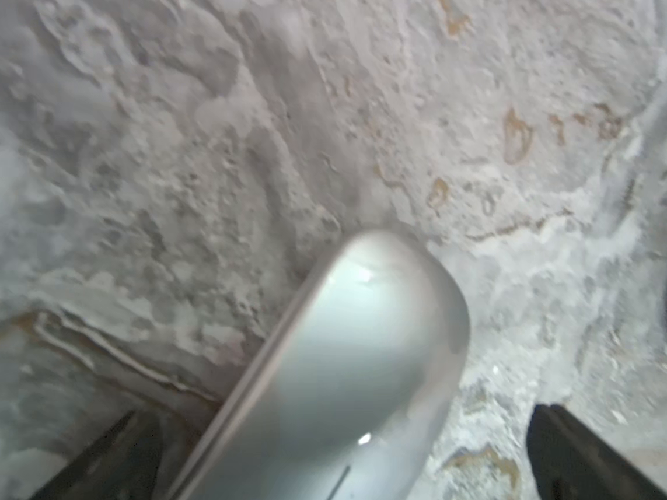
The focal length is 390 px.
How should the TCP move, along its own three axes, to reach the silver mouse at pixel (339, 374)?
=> 0.2 cm to the left / 0.8 cm up / 0.5 cm forward
